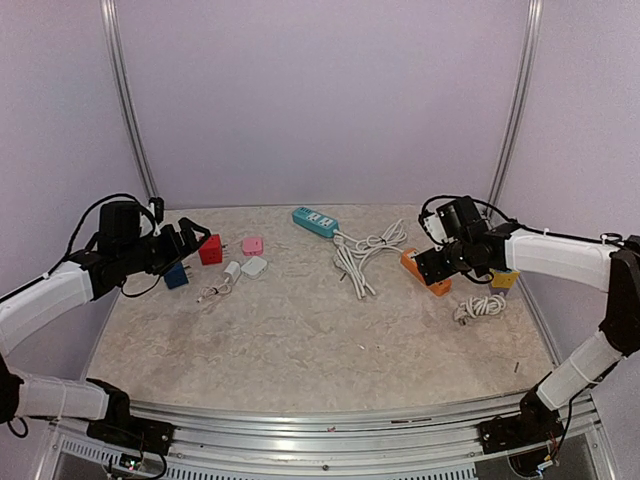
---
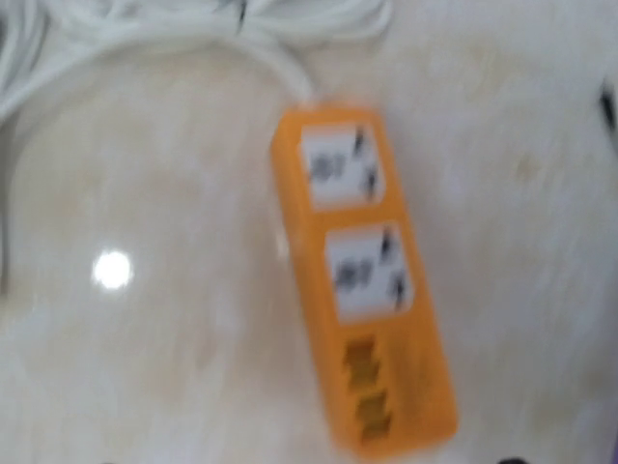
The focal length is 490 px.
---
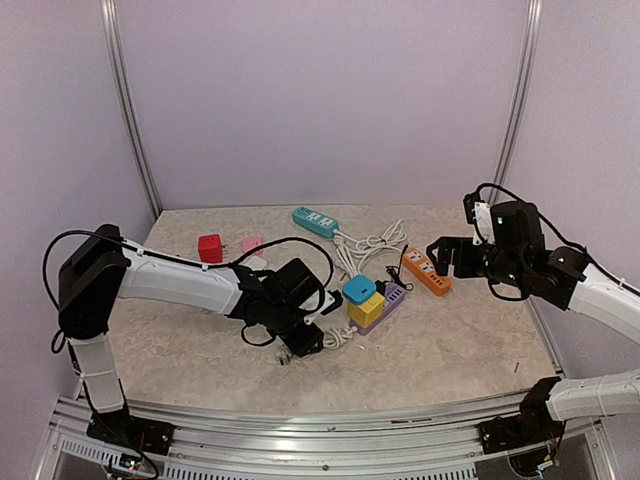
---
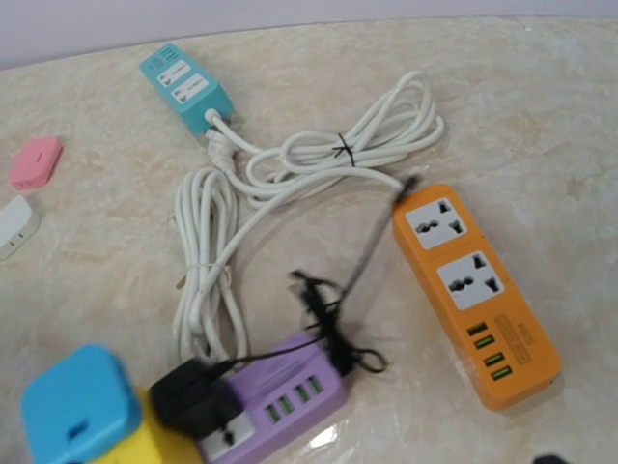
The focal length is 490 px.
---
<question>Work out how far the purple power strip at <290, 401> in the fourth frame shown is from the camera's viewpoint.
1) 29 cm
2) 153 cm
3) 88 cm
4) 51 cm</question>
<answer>1) 29 cm</answer>
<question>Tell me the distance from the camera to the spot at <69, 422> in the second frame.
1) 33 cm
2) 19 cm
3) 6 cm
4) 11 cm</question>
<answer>2) 19 cm</answer>
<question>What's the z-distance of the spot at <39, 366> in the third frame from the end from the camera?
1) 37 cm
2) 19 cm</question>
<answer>2) 19 cm</answer>
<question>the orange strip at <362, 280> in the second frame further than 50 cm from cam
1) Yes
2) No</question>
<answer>2) No</answer>
